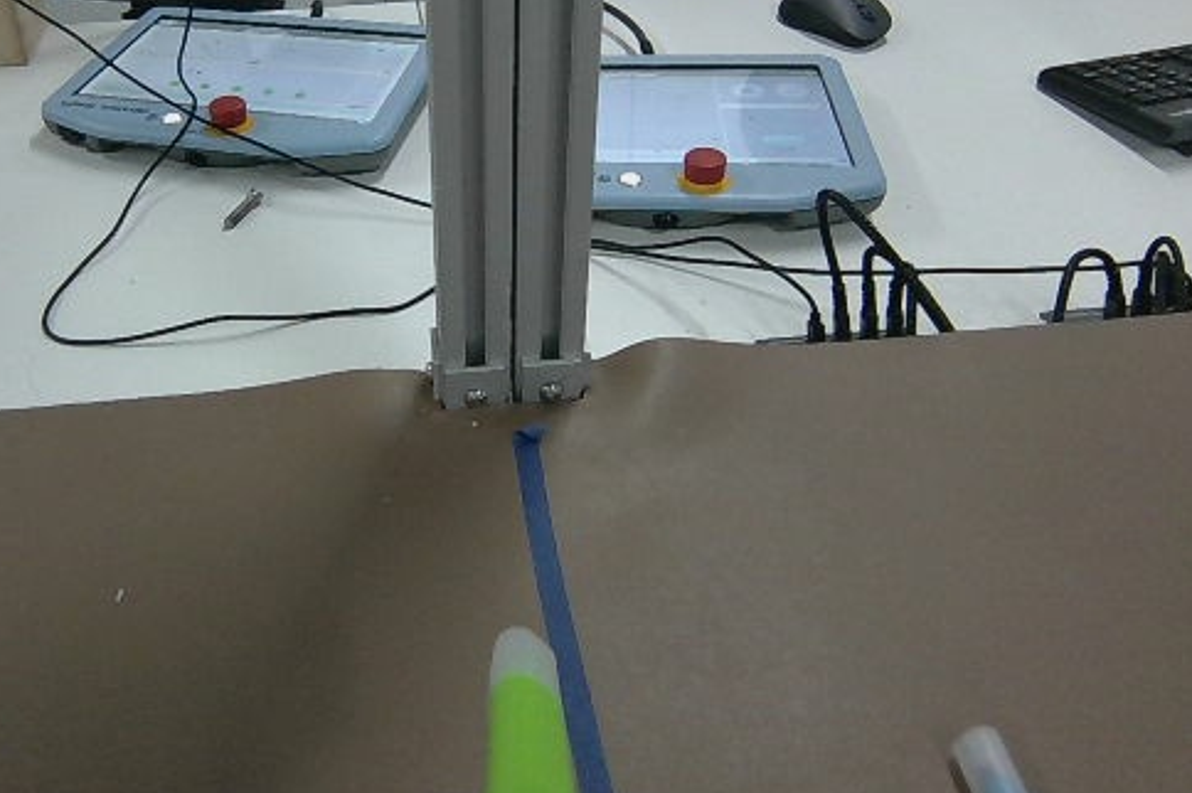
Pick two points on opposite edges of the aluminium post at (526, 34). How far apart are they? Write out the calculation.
Actual span ≈ 6.1 cm
Opposite edges: (429, 34), (599, 34)
Span in pixels = 599 − 429 = 170 px
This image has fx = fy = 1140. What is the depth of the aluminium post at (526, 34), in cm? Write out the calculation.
Depth = focal length × actual span / span in pixels = 1140 × 6.1 / 170 = 40.9 cm
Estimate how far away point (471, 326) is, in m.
0.479
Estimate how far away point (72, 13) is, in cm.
118.4
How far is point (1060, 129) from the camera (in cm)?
90.4
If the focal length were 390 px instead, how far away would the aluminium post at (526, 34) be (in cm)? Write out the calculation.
Depth = focal length × actual span / span in pixels = 390 × 6.1 / 170 = 14.0 cm
